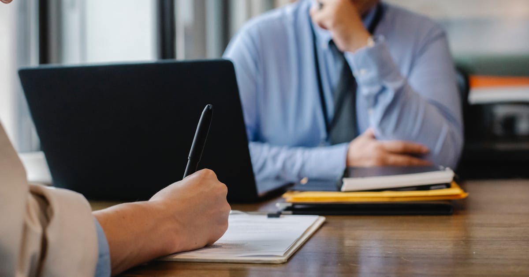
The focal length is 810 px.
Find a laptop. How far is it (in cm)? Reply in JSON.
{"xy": [139, 128], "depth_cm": 115.1}
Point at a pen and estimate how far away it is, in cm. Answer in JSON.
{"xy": [199, 140], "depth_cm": 98.9}
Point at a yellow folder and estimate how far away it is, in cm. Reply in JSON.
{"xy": [376, 195], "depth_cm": 113.4}
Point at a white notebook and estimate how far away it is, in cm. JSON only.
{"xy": [255, 240], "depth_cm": 95.0}
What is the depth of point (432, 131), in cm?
166.4
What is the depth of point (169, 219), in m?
0.885
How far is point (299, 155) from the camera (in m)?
1.645
